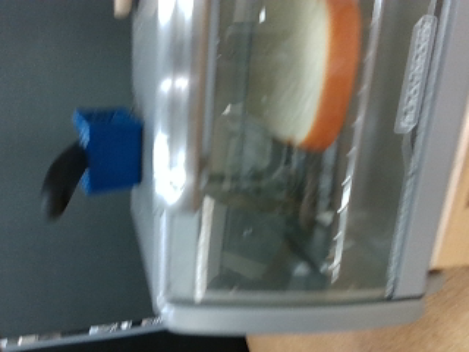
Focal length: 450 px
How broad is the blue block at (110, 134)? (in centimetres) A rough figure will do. about 4 cm
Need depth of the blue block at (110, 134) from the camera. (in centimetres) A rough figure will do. about 32 cm
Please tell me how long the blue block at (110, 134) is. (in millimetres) about 63 mm
